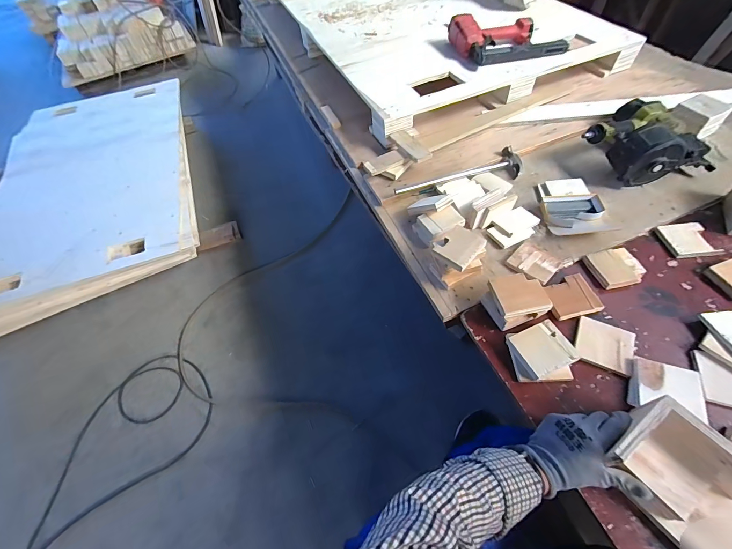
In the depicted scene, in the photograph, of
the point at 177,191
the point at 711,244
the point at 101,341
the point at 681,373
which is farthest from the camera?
the point at 177,191

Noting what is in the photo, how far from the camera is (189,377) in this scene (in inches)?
50.50

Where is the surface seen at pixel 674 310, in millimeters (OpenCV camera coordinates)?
(594, 70, 627)

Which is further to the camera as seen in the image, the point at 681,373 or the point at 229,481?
the point at 229,481

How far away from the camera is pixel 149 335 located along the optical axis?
1.347 m

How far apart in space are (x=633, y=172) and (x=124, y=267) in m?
1.700

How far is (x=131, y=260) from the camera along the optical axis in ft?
4.327

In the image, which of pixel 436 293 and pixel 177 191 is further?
pixel 177 191

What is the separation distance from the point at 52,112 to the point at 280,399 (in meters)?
2.075

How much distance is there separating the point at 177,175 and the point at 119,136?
0.536 metres

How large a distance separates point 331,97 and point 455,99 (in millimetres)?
438

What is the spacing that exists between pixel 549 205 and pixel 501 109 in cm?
36.5

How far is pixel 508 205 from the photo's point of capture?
787 mm

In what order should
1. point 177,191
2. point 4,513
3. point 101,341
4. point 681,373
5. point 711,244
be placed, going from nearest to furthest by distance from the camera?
1. point 681,373
2. point 711,244
3. point 4,513
4. point 101,341
5. point 177,191

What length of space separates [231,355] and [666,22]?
2.571m

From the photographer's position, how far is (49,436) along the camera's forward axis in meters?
1.128

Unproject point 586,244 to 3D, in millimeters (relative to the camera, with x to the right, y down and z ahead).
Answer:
(492, -67, 727)

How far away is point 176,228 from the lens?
1385 mm

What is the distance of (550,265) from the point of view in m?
0.687

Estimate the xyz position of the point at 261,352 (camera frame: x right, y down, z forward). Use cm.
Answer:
(-43.9, 32.7, 136.0)

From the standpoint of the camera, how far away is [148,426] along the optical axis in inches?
46.64

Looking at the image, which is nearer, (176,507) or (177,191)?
(176,507)

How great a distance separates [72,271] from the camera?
129.3 centimetres
